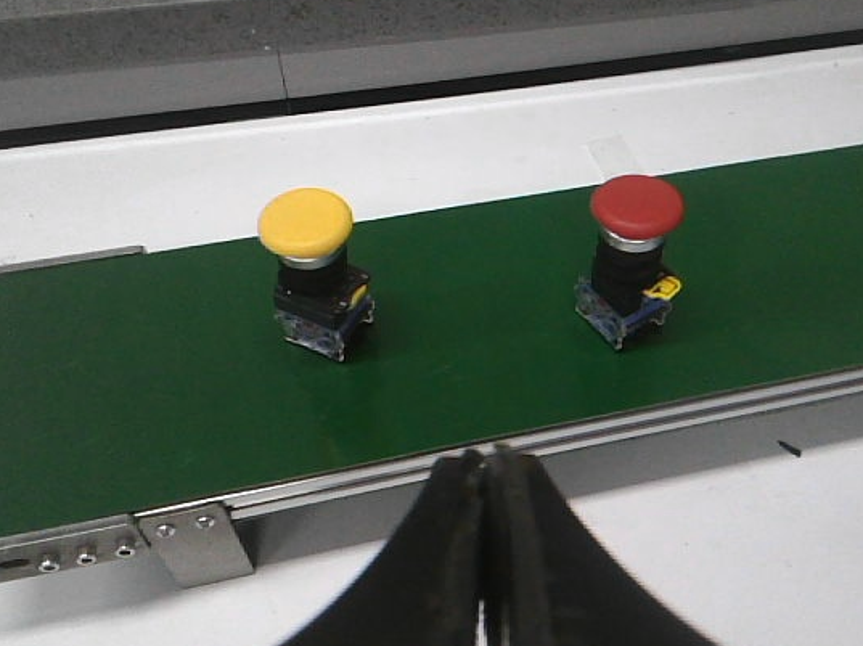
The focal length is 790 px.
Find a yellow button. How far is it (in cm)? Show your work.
Position in the image: (307, 224)
Edge pixels: (259, 223), (352, 223)
Size in pixels = 352 - 259 = 93 px
True size ~ 3.7 cm
Depth = focal length * true size / size in pixels = 790 * 3.7 / 93 = 31.4 cm
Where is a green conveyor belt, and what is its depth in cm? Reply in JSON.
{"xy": [139, 384], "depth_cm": 35.7}
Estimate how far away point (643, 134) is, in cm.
59.1
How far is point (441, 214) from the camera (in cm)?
43.2
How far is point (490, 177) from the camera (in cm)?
55.8
